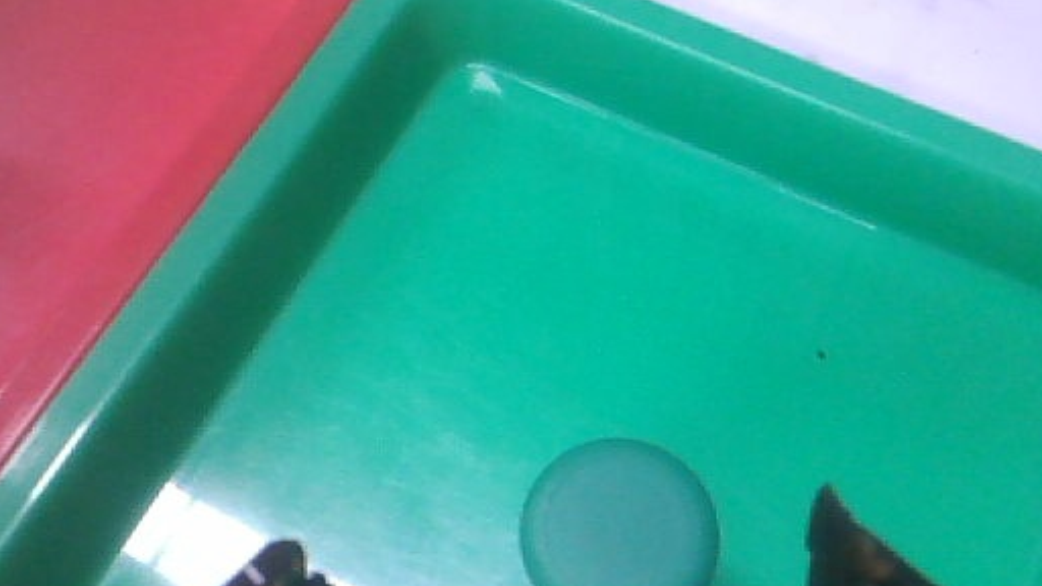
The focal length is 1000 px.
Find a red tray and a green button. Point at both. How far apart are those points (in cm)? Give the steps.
Red tray: at (106, 21), depth ≈ 33.2 cm
Green button: at (617, 528), depth ≈ 18.9 cm
Offset in the image plane ≈ 21.0 cm
Depth offset = 33.2 - 18.9 = 14.3 cm
Total distance = √(offset in the image plane² + depth offset²) = √(21.0² + 14.3²) = 25.4 cm
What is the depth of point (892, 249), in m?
0.30
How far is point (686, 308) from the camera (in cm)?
29.0
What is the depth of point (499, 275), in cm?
29.5
